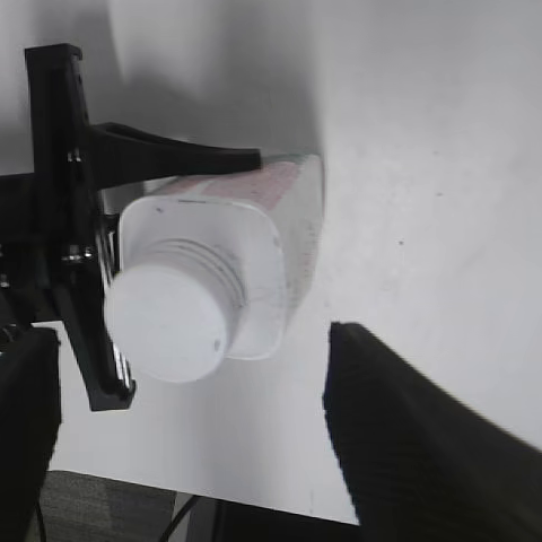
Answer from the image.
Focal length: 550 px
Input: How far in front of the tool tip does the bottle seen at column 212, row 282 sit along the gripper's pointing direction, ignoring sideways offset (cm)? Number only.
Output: 3.2
